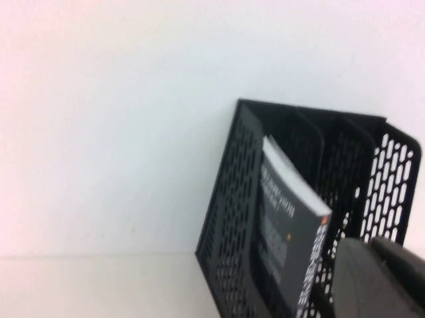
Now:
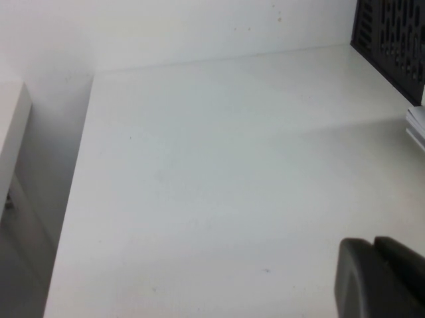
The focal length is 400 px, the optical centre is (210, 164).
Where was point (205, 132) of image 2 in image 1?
out of view
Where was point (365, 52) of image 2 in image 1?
[204, 268]
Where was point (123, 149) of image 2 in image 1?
out of view
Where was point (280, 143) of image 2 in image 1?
out of view
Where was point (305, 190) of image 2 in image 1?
out of view
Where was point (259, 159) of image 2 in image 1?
out of view
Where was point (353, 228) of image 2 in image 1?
out of view
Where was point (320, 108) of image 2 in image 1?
out of view
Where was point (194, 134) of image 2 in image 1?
out of view
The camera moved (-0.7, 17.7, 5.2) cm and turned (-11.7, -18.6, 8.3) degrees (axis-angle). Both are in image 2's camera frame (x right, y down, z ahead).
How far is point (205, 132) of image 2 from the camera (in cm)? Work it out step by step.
In image 1: out of view, so can't triangulate
Estimated depth ≈ 44.7 cm
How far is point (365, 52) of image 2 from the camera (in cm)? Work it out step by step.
In image 1: (204, 268)
Lens distortion: small
With the camera's turn undone = (204, 268) rotated by (11.7, 18.6, -8.3) degrees = (346, 177)
Disparity in y = 177 − 52 = 125 px
Pixels from centre = 177 − 164 = 13 px
Depth = (focal length × move down − pixels from centre × move ahead) ÷ disparity = (400 × 17.7 − 13 × 5.2) ÷ 125 = (7080 − 67.6) ÷ 125 = 7012.4 ÷ 125 = 56.1 cm
